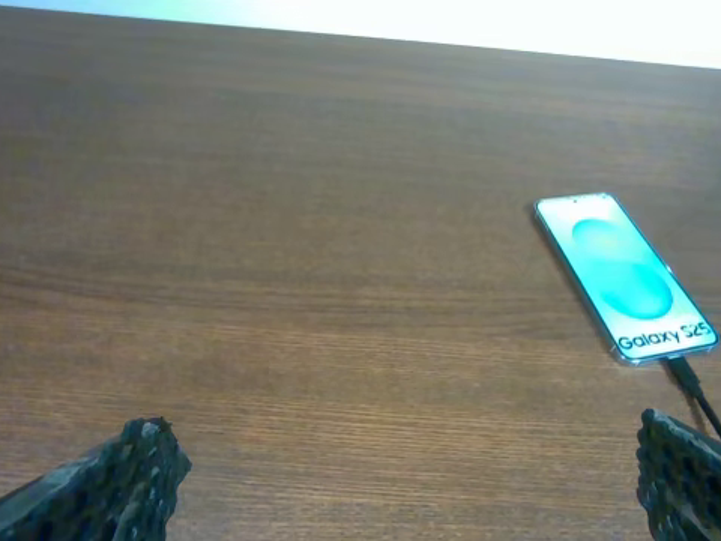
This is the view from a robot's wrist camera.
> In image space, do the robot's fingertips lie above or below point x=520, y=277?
Below.
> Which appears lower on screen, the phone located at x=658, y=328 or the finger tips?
The finger tips.
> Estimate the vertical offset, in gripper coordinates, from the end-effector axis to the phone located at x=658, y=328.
Down: 0.096 m.
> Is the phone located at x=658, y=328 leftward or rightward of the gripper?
Right.
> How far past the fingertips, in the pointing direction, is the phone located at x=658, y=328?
0.190 m.
